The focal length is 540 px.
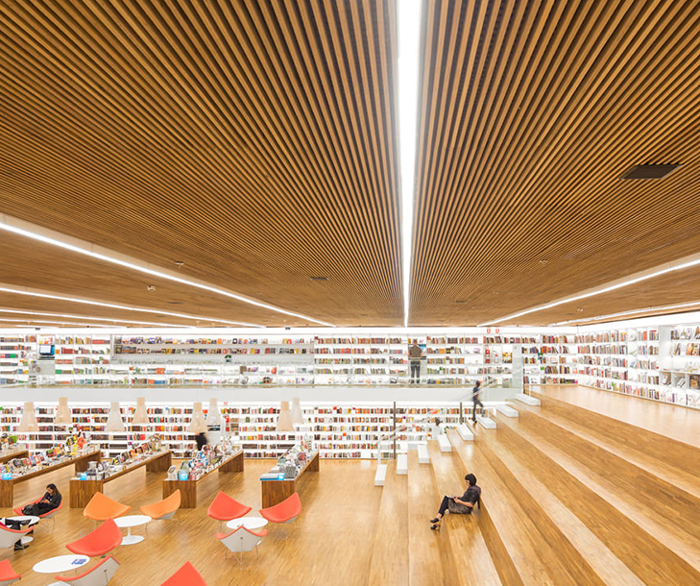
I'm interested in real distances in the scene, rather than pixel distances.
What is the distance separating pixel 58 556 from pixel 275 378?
9.90m

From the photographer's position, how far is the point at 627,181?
356 cm

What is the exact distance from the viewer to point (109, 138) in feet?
10.3

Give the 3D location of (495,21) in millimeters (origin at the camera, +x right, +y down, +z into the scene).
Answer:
(543, -987, 2010)

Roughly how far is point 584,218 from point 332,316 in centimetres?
978

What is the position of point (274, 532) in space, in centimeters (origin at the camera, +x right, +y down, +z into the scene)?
(-114, 371, 837)

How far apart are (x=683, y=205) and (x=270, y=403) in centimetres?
1393

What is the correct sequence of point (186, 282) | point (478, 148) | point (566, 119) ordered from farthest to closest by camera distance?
point (186, 282) → point (478, 148) → point (566, 119)

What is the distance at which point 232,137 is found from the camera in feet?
10.2

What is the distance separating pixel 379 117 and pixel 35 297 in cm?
934

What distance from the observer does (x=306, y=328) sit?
1802 centimetres

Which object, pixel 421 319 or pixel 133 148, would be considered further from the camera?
pixel 421 319

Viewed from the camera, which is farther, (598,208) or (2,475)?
(2,475)

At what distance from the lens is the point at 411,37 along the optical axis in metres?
2.15

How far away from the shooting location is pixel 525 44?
7.04 ft

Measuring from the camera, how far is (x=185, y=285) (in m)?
8.47

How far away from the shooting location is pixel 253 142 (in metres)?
3.18

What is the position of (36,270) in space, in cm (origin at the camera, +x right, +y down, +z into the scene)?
(-380, -25, 720)

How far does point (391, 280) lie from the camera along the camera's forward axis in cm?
815

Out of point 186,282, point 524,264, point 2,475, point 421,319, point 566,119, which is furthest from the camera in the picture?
point 421,319

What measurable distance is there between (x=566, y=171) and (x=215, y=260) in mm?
4241

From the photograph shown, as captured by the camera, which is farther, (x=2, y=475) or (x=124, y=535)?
(x=2, y=475)

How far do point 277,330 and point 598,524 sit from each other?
1426cm
